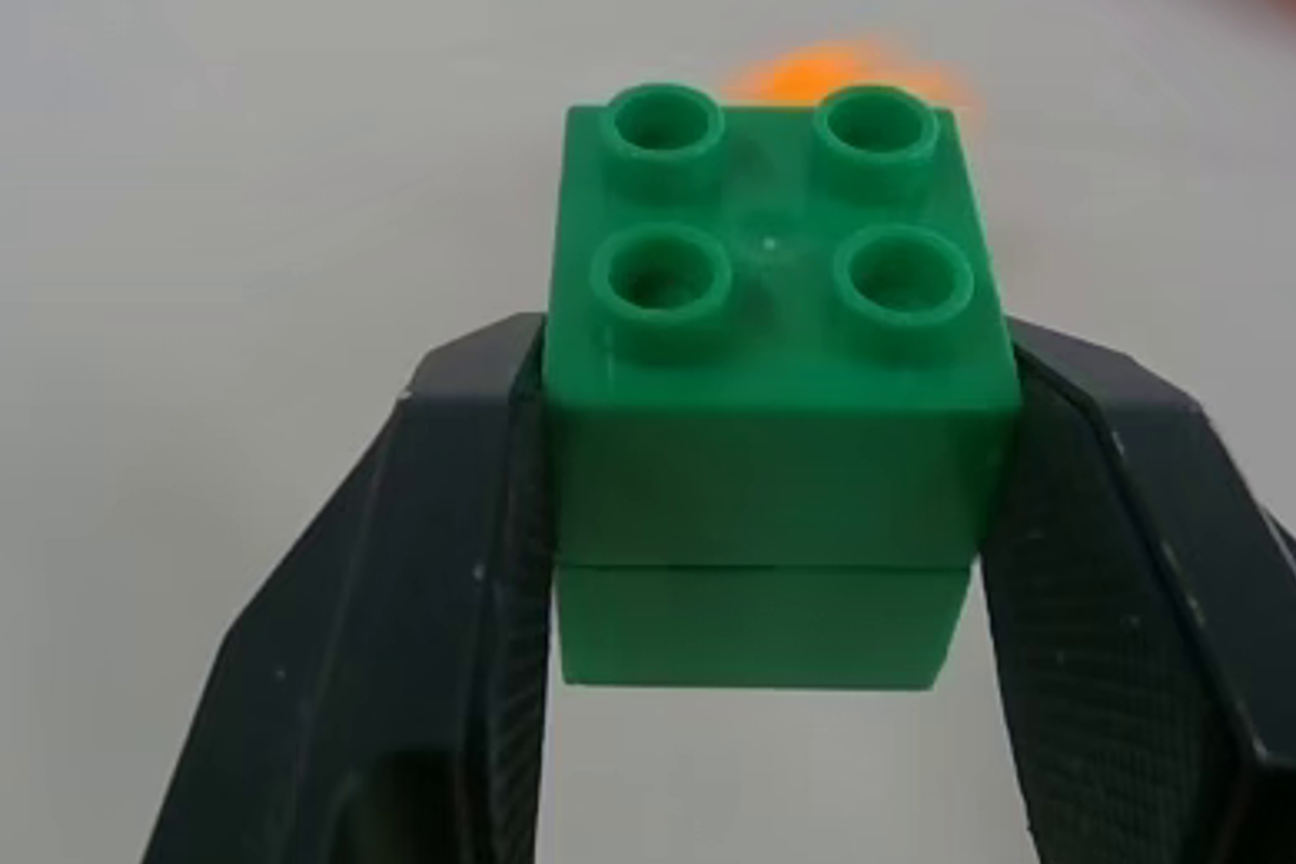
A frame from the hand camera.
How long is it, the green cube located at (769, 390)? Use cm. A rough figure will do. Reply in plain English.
I'd say 5 centimetres.
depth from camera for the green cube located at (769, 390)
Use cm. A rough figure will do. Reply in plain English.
8 centimetres.
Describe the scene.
Two black gripper fingers hold a pair of stacked green toy bricks, with four hollow studs on top. The background is a plain, pale grey surface. A blurry orange object shows behind the bricks, and a dark reddish blur is in the top right corner.
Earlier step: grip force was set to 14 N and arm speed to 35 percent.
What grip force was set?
The grip force was set to 14 N.
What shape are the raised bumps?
They are round, like short hollow cylinders.
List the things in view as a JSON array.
["green studded bricks", "black gripper fingers", "blurry orange object", "pale grey surface"]
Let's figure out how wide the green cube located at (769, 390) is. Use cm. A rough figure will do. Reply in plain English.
I'd put it at 3 centimetres.
